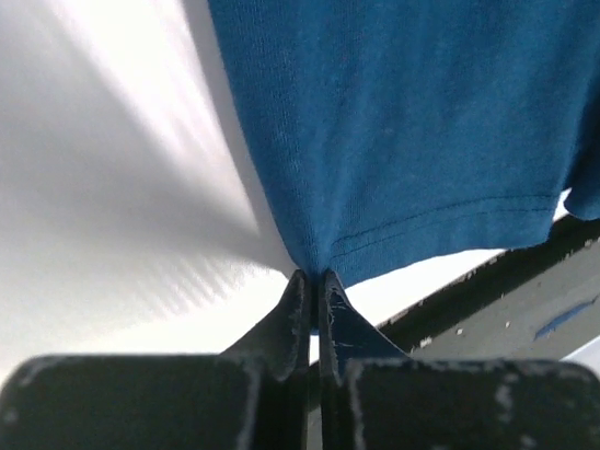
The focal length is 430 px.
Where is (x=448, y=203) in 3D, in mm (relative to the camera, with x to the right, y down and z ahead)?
(58, -9, 163)

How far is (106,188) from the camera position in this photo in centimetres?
11.3

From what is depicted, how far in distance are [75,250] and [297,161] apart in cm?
6.7

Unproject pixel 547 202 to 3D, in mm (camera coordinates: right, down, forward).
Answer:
(104, -10, 172)

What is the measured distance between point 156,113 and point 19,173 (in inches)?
1.37

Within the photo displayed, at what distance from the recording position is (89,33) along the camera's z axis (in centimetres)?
9.2

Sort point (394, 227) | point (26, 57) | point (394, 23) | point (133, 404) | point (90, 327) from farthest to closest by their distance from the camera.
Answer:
point (394, 227) → point (90, 327) → point (394, 23) → point (26, 57) → point (133, 404)

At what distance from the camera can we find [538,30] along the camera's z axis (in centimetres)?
13.2

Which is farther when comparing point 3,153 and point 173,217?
point 173,217

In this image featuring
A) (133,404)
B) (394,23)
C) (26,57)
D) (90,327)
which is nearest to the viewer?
(133,404)

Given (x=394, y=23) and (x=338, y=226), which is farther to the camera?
(x=338, y=226)

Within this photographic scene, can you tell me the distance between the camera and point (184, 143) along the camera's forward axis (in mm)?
113

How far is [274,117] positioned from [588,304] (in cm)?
25.1

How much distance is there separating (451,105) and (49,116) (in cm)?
11.4

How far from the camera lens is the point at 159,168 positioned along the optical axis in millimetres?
115

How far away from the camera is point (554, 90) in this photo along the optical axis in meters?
0.148

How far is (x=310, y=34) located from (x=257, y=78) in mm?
17

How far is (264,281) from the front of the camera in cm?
15.4

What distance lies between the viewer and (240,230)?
0.136m

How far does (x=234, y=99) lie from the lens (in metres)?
0.110

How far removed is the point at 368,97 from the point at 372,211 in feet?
0.137

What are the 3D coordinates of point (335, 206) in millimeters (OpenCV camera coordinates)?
(12, -6, 140)

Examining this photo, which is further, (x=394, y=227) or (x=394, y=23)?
(x=394, y=227)
